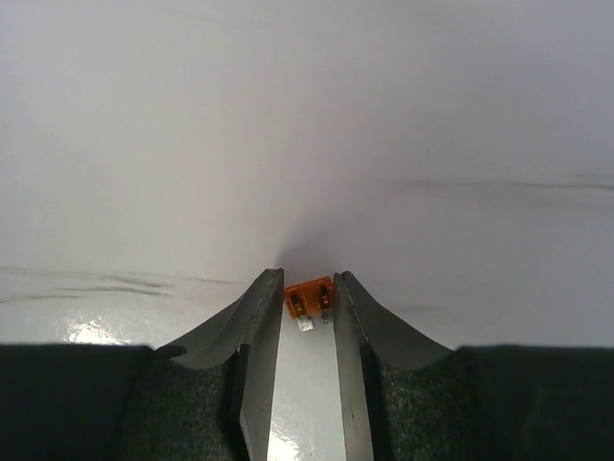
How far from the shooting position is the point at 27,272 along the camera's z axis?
151mm

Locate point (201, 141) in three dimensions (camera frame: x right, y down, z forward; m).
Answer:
(-0.038, -0.032, 0.144)

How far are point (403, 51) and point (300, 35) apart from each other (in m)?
0.04

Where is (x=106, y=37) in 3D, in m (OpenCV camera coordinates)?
(-0.070, -0.067, 0.139)

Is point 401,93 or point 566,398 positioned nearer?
point 566,398

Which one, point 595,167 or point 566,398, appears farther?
point 595,167

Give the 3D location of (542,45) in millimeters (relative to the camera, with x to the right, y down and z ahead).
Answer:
(84, -66, 139)

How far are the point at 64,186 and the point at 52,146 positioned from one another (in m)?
0.01

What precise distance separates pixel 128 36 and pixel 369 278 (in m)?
0.12

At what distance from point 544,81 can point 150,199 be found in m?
0.15

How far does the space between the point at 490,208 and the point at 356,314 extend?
0.265 feet

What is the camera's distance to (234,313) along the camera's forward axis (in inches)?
3.85

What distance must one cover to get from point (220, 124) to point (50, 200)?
0.07 metres

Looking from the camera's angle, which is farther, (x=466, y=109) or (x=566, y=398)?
(x=466, y=109)

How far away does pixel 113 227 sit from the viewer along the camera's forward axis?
148mm

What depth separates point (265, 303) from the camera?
10.6 centimetres

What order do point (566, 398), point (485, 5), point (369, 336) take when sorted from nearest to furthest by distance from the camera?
point (566, 398)
point (369, 336)
point (485, 5)

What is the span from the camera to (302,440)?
0.16 meters

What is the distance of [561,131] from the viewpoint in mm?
143

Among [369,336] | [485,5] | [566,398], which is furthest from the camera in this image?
[485,5]

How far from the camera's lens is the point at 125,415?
0.03 meters

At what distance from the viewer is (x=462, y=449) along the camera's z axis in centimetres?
3.2

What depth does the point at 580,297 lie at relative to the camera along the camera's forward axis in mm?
153
